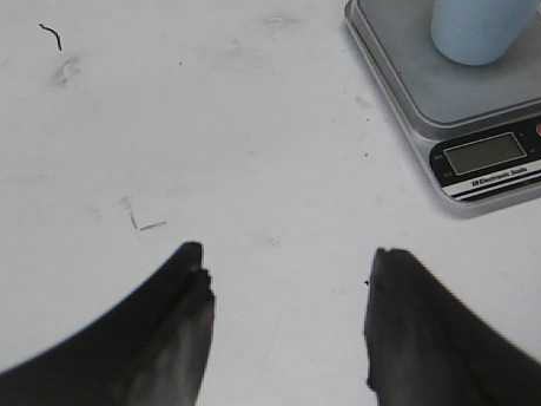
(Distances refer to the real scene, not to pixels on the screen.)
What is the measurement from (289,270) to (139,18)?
24.9 centimetres

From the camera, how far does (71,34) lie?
46.1cm

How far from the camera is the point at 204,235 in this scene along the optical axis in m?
0.382

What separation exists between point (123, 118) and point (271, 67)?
0.119m

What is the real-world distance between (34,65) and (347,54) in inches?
9.52

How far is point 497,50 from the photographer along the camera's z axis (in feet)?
1.266

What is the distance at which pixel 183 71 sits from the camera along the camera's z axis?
446 millimetres

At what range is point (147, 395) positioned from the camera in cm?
8.1

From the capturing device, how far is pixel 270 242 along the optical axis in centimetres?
38.0

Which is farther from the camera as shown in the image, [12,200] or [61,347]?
[12,200]

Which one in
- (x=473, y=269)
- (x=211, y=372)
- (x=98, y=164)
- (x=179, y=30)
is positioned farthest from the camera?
(x=179, y=30)

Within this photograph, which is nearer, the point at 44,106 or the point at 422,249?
the point at 422,249

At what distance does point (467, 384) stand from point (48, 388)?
5.2cm

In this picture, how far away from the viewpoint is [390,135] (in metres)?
0.420

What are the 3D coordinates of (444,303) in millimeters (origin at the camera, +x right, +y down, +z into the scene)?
(29, 16, 96)

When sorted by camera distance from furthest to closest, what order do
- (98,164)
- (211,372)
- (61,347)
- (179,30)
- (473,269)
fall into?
(179,30)
(98,164)
(473,269)
(211,372)
(61,347)

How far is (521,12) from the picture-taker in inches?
13.60

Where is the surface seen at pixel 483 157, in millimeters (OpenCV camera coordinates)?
(145, -31, 387)

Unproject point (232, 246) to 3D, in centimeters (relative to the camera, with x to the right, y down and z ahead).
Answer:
(-2.4, 2.7, 37.8)

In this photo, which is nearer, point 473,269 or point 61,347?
point 61,347

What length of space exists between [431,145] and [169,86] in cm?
20.0

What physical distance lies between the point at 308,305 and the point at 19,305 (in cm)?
17.1

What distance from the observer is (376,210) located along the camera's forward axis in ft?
1.283
